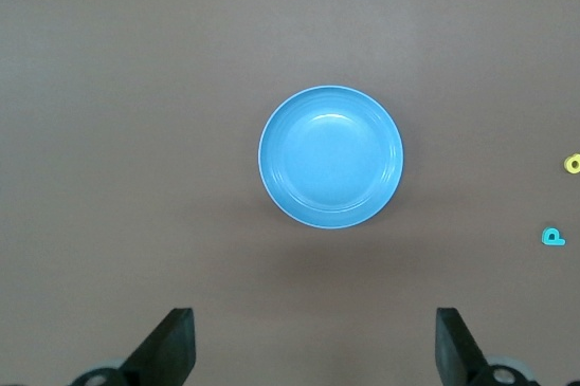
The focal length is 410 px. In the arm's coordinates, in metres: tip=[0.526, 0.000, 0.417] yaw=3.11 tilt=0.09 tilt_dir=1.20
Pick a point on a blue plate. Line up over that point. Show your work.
Blue plate: pixel (330, 147)
Where the gripper would land: (343, 155)
Gap right in the picture ≈ -0.017 m
Gap up in the picture ≈ 0.011 m
Picture right, in the arm's axes = (cos(yaw), sin(yaw)) = (cos(3.11), sin(3.11)) = (-1.000, 0.032)
Picture up, in the arm's axes = (-sin(yaw), cos(yaw)) = (-0.032, -1.000)
Move = gap right * picture right + gap up * picture up = -0.017 * (-1.000, 0.032) + 0.011 * (-0.032, -1.000) = (0.017, -0.012) m
Target = tip + move = (0.526, 0.000) + (0.017, -0.012) = (0.543, -0.012) m
Length of the move = sqrt(0.017^2 + (-0.012)^2) = 0.021 m
Lined up to begin with (within 0.02 m)? 0.021 >= 0.02, so no
